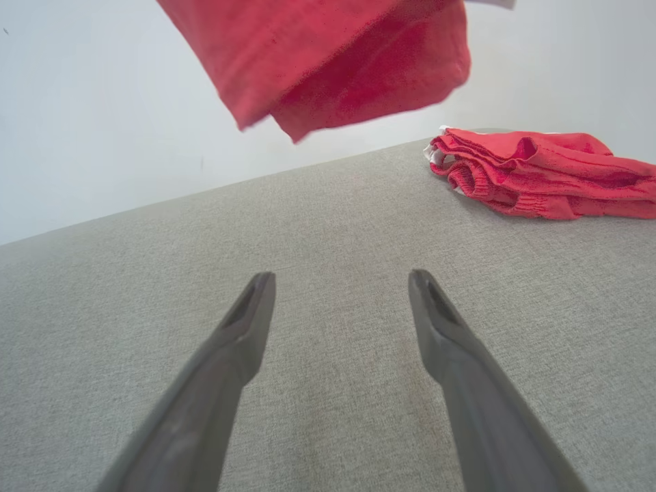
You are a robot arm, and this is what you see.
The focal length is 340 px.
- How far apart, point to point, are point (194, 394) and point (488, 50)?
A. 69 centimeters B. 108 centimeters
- A. 69 centimeters
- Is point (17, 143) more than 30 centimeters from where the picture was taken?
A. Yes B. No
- A. Yes
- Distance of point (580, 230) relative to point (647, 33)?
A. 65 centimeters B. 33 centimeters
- A. 65 centimeters
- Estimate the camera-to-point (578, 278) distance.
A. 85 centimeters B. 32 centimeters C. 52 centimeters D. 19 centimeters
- D. 19 centimeters
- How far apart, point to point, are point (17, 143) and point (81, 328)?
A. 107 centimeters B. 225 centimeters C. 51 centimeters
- C. 51 centimeters
